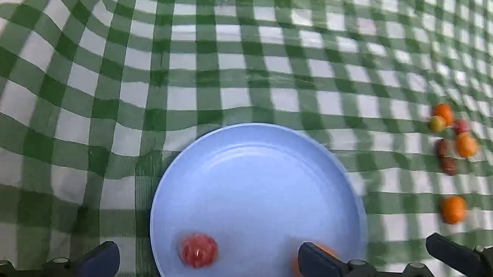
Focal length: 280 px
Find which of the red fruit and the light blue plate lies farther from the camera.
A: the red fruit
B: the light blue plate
B
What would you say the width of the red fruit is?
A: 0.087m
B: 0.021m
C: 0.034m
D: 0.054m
C
